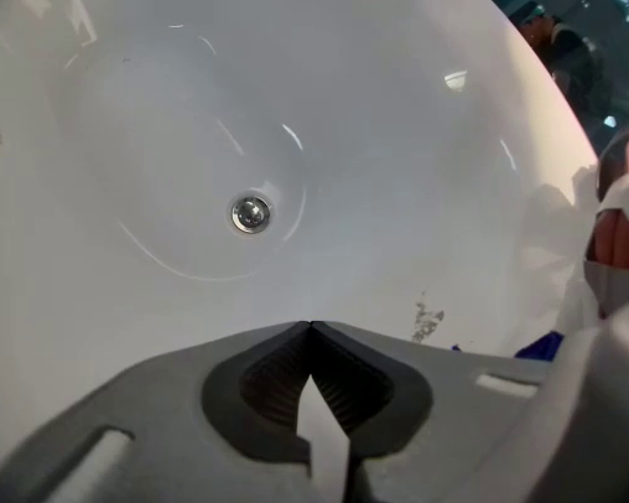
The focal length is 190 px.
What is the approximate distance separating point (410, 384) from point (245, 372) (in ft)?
0.18

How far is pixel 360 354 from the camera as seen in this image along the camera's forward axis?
0.07m

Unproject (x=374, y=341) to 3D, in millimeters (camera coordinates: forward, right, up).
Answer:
(80, 27, -41)

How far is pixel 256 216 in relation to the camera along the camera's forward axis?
11.79 inches

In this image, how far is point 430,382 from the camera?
4.8 cm

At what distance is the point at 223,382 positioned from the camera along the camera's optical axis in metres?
0.05

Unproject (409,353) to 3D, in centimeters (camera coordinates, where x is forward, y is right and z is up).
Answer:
(6.6, 3.7, -4.1)

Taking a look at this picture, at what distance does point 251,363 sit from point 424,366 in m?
0.06

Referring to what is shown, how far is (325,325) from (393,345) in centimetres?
3.9

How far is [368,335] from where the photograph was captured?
0.291 feet

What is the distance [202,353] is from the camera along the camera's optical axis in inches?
2.45

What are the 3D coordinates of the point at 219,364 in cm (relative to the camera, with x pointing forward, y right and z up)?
(5.7, -3.3, -4.0)

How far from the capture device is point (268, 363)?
0.07m

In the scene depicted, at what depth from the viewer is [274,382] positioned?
0.237 feet

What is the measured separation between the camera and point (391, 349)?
0.229 feet
